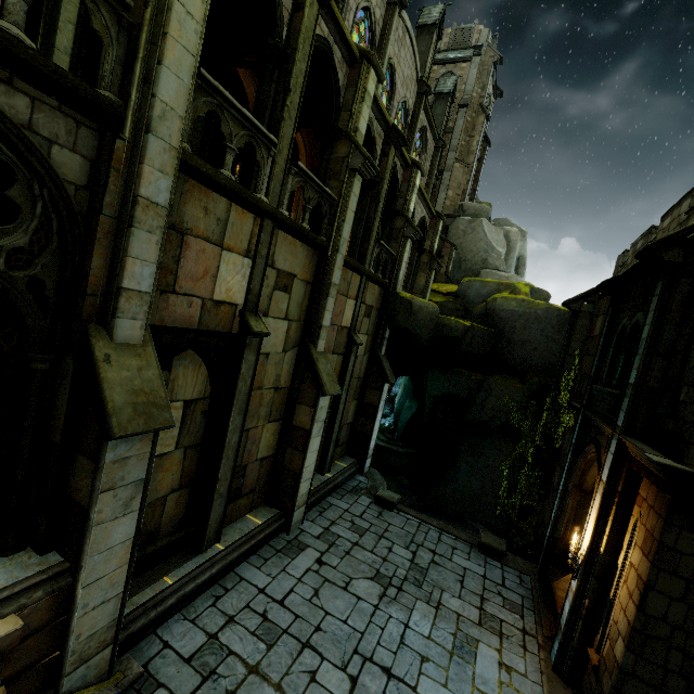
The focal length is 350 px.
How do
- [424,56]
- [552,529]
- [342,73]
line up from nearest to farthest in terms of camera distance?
[342,73] < [552,529] < [424,56]

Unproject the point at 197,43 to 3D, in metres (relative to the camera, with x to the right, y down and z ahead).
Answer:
(-2.21, -4.50, 5.15)

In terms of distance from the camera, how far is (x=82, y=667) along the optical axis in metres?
5.25

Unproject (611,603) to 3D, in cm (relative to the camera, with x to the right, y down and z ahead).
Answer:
(530, 514, 696)

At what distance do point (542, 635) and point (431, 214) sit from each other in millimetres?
19175

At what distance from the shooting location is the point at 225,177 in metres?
6.53

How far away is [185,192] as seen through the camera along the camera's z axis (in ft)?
19.9

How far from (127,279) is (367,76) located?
9316mm

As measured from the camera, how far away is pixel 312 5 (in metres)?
7.71

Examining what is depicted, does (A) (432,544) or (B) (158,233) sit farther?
(A) (432,544)

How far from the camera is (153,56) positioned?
188 inches

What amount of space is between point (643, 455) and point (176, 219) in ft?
31.0

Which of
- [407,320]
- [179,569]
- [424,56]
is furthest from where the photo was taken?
[424,56]

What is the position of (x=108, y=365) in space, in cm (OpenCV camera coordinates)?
(-333, 27, 486)

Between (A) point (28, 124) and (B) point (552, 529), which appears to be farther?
(B) point (552, 529)

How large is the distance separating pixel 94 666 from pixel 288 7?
12953mm

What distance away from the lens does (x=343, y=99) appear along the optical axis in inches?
402

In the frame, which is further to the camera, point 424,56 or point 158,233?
point 424,56

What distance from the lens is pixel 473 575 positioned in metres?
10.6

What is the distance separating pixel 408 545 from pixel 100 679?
8379 millimetres

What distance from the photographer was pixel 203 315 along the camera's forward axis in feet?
23.1

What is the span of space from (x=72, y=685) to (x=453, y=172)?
3422cm

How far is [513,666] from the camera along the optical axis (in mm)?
7738
